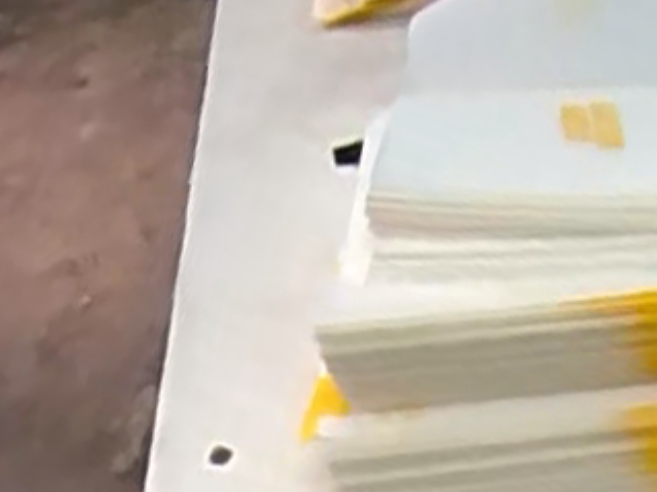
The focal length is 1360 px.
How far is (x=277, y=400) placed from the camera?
1.801 feet

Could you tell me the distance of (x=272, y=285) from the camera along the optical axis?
0.603 metres

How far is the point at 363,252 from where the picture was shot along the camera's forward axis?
509 mm

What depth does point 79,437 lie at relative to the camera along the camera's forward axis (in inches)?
67.45

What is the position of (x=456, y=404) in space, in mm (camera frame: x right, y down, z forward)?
(43, 54, 460)

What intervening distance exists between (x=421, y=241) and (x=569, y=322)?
81 mm

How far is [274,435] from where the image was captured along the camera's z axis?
535 mm

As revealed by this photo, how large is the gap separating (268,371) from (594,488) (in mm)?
161

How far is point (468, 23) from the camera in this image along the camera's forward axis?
0.657 meters

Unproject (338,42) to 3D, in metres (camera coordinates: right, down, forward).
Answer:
(0.007, -0.124, 0.841)

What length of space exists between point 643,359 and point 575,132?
0.123m

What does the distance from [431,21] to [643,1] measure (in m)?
0.106

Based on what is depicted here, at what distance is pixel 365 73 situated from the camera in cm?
78.4

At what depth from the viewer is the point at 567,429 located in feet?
1.453

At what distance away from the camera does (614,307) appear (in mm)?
427

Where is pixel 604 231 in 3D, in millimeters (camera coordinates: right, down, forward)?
(98, -5, 477)

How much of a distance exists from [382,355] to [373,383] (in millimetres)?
14
